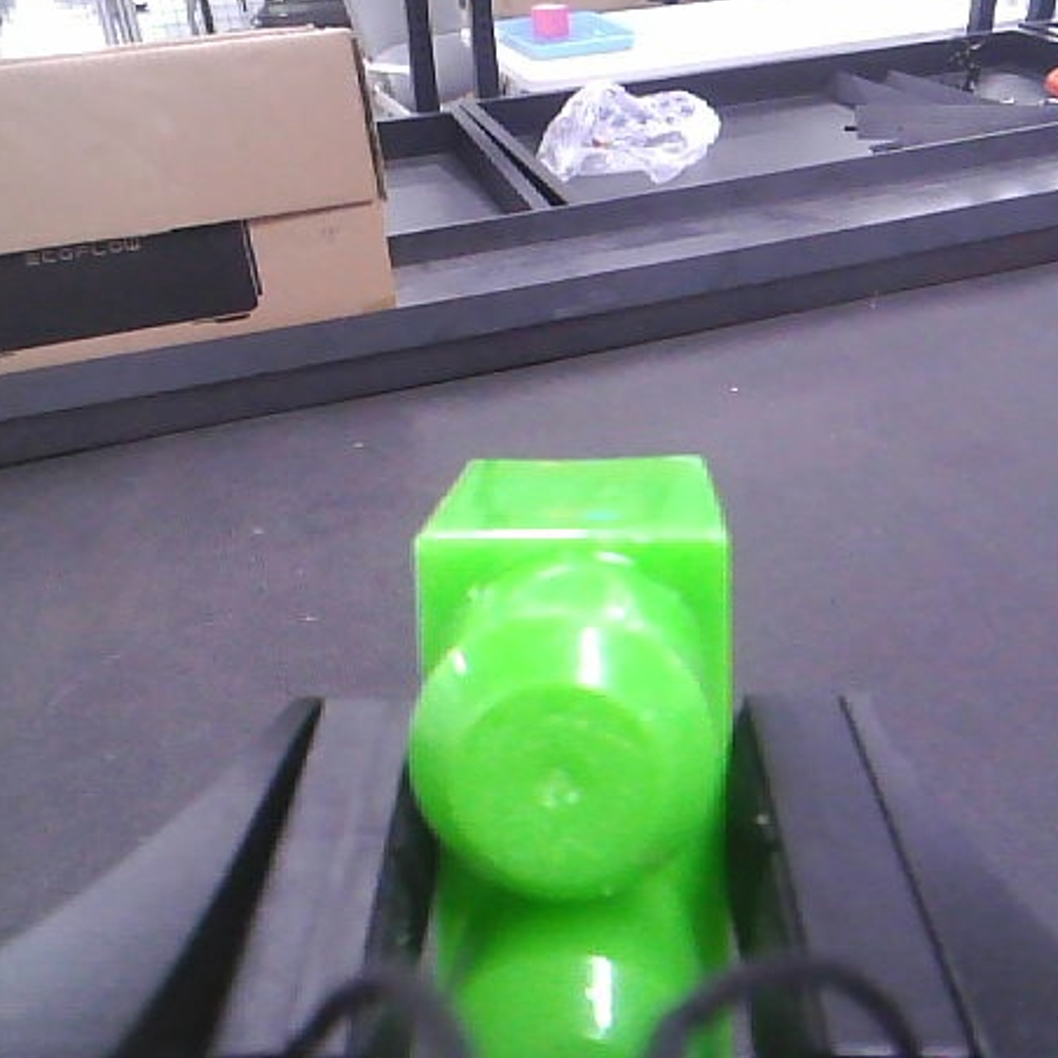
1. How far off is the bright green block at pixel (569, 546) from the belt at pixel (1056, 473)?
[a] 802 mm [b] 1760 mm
a
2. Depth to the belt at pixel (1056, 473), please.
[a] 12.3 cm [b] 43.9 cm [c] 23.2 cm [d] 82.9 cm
d
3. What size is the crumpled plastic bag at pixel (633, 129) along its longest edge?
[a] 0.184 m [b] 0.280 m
b
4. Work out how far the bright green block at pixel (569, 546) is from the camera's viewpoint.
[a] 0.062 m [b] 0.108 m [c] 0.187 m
b
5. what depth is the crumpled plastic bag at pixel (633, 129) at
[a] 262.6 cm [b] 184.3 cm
b
